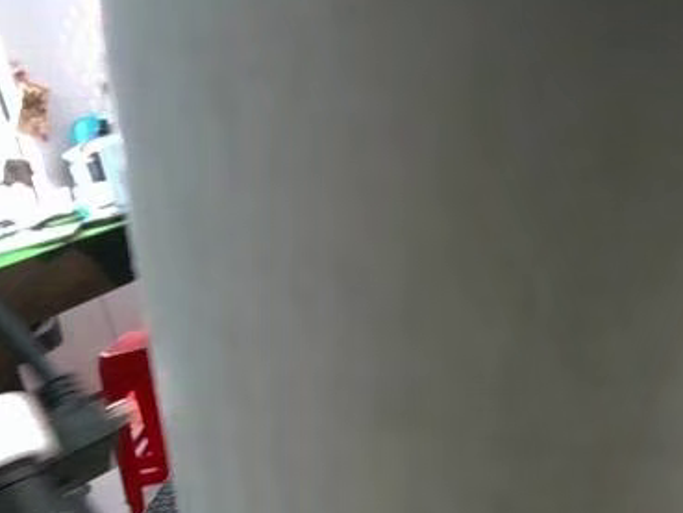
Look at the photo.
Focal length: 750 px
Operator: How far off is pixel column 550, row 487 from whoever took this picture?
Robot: Around 5.0 cm.
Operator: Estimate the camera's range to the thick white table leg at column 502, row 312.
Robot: Around 4.8 cm.
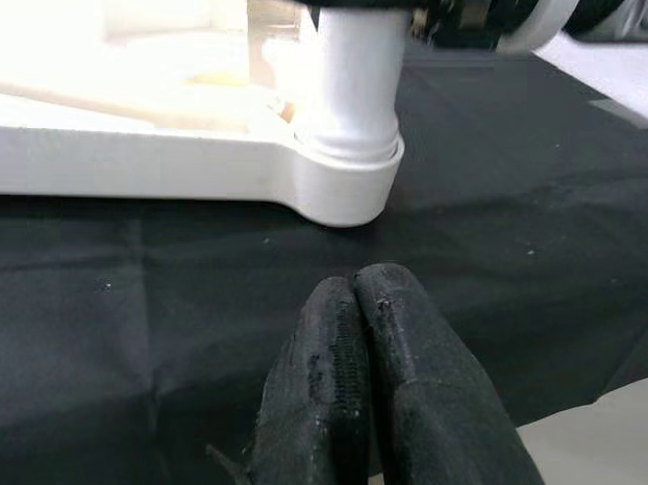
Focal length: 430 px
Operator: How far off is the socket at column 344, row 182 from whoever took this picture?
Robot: Around 21.7 cm.
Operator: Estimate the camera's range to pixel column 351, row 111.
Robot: Around 20.2 cm.
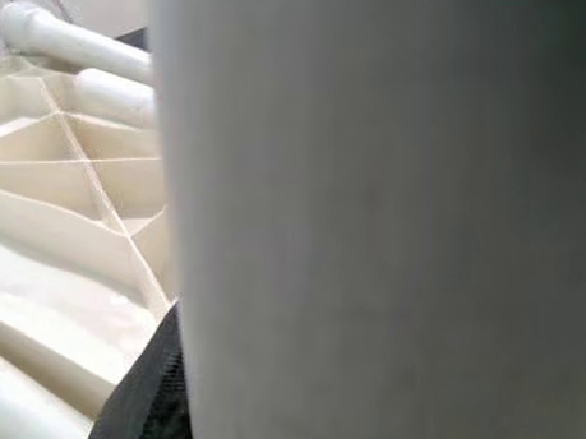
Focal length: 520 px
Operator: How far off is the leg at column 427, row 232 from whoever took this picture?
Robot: Around 5.5 cm.
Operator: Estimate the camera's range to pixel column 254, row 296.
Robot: Around 6.0 cm.
